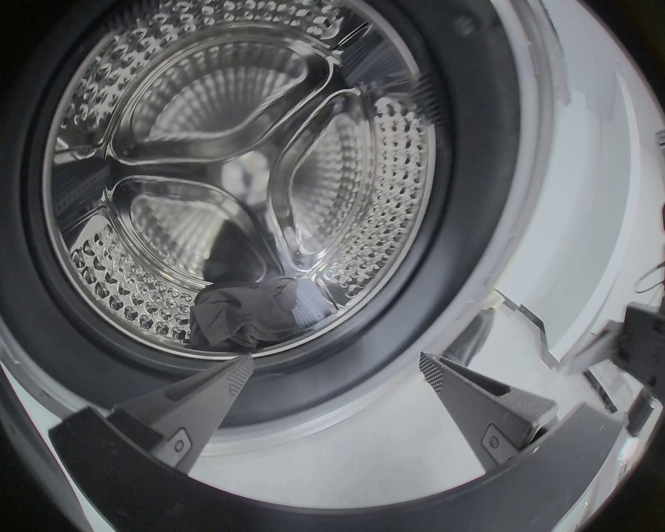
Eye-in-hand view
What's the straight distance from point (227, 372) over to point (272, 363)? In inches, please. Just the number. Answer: 4.2
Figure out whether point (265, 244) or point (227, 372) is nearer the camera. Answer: point (227, 372)
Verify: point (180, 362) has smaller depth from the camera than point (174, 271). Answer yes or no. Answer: yes
